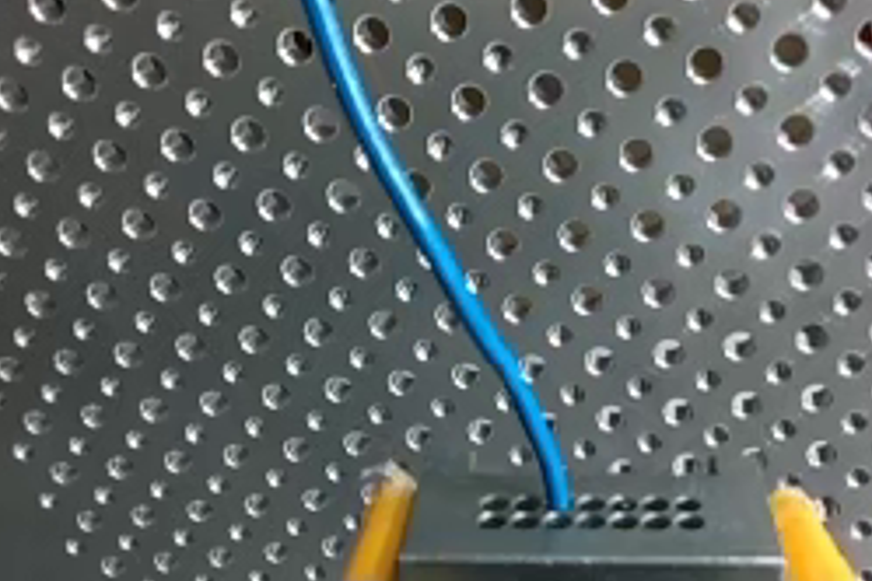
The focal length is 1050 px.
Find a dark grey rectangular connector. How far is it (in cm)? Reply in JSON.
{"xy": [660, 558], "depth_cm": 11.2}
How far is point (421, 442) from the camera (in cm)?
32.7
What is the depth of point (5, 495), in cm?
35.2
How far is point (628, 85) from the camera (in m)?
0.265
